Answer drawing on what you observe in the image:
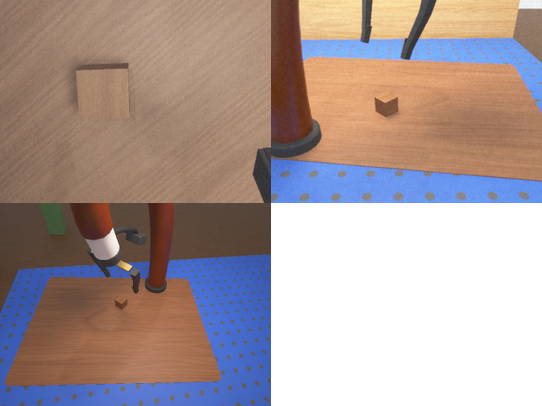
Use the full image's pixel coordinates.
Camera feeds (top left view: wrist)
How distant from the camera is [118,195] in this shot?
0.26 meters

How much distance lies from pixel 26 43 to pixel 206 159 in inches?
6.16

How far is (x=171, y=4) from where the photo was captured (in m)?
0.23

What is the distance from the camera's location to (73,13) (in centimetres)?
23.3

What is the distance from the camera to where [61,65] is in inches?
9.50

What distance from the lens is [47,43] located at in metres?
0.24

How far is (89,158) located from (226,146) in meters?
0.10

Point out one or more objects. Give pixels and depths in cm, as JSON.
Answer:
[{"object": "cube", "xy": [104, 91], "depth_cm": 21.3}]

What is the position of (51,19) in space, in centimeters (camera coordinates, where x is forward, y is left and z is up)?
(23.4, 5.8, 5.7)

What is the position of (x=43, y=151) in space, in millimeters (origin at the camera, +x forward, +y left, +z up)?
(255, 68, -37)

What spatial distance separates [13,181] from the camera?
0.26 metres

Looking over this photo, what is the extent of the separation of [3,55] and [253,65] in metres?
0.18

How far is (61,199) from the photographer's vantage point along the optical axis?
10.39 inches

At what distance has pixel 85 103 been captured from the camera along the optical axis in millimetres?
215
